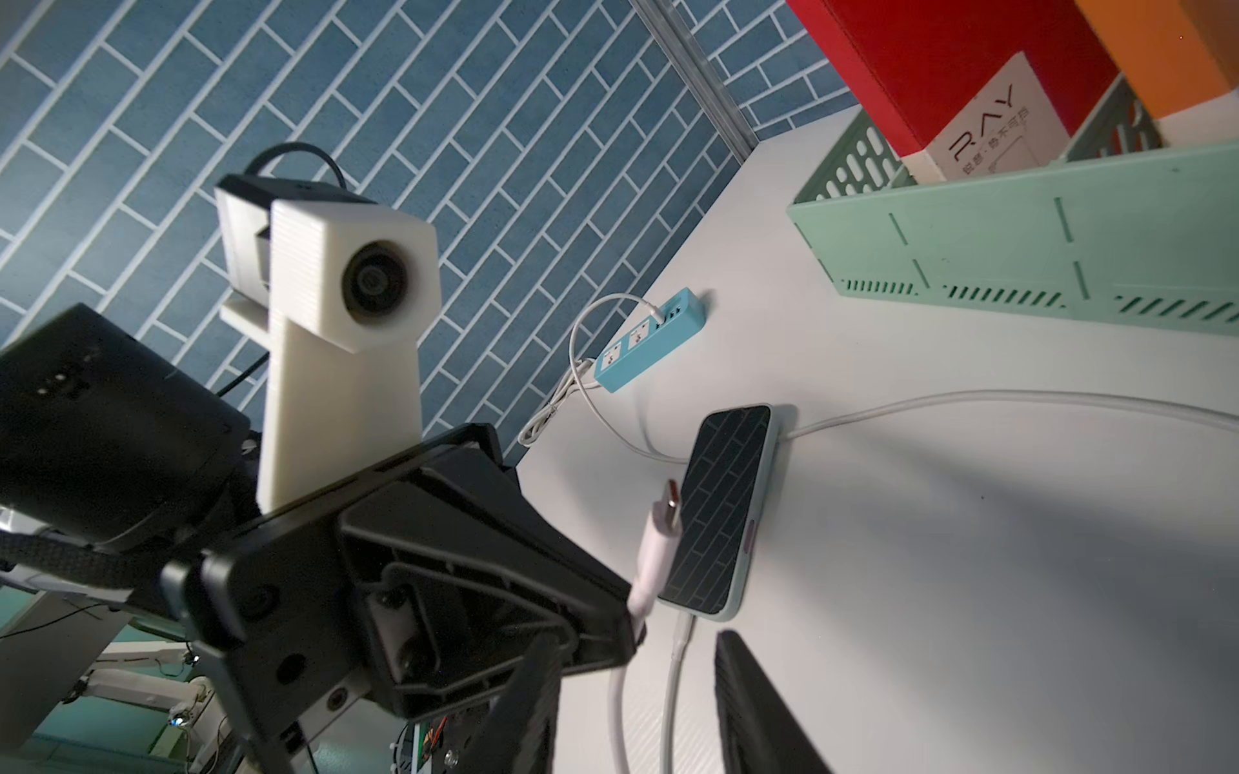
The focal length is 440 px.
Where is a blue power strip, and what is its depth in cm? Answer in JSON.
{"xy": [651, 340], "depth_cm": 51.4}
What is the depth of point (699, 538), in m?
0.31
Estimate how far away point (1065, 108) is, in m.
0.22
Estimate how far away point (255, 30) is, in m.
0.49
